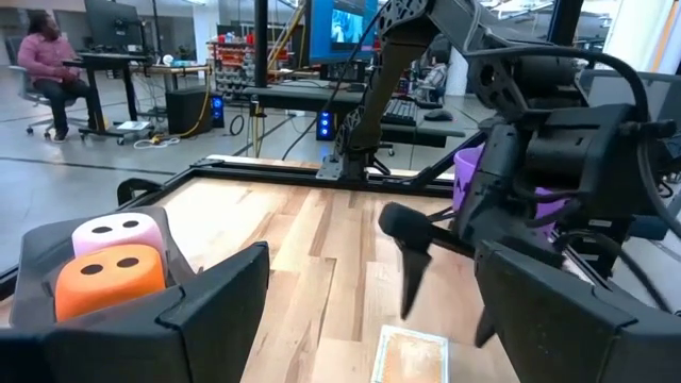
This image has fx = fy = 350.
- I'd like the distance from the camera to pixel [302, 244]. [millimeters] No need to be exact.
- 541 millimetres.
- Please compute the straight-line distance between pixel [166, 143] and pixel [262, 50]. [millimeters] No need to be exact.
- 3465 millimetres.
- In terms of distance to the camera, which is greater: pixel [262, 50] or pixel [587, 186]?
- Pixel [262, 50].
- What depth does the camera see pixel [487, 22] at? [millimeters] No need to be exact.
- 349 millimetres.
- Okay, how far behind pixel [509, 202] does pixel [216, 30] sit? [millimeters] No need to be exact.
- 4953 millimetres.
- how far apart pixel [487, 22] and pixel [509, 202]
[millimeters] No need to be exact.
- 190 millimetres.
